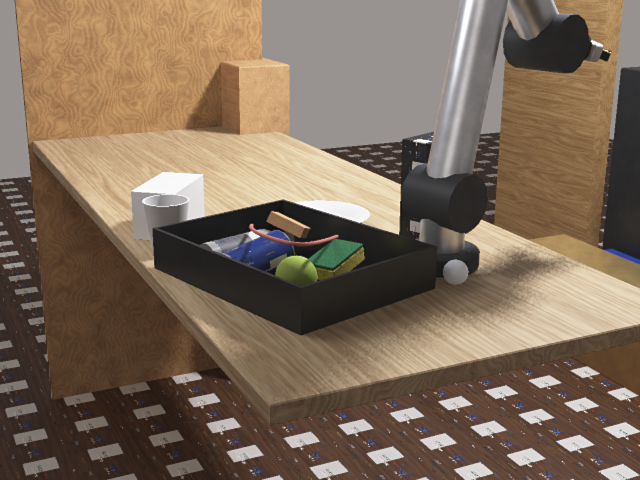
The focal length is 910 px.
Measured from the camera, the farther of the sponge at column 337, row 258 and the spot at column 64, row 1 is the spot at column 64, row 1.
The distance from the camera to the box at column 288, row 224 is 1.64 metres.
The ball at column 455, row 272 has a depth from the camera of 1.53 metres.
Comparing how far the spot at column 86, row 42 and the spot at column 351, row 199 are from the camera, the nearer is the spot at column 351, row 199.
